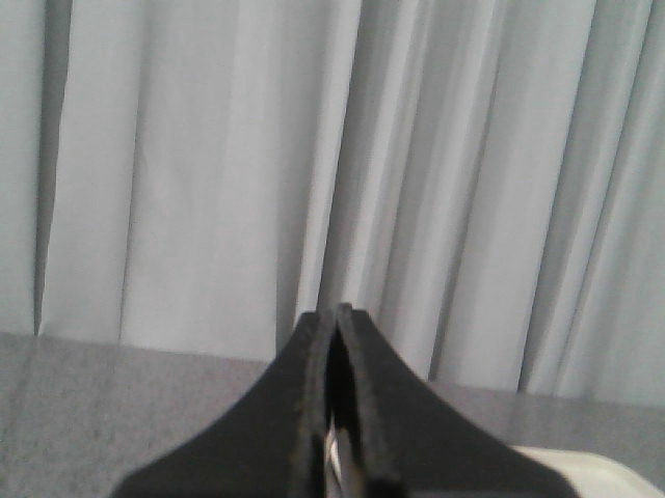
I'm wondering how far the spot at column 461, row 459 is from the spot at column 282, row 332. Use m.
about 0.630 meters
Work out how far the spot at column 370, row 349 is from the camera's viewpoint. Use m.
about 0.095 meters
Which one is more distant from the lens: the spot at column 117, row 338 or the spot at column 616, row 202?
the spot at column 616, row 202
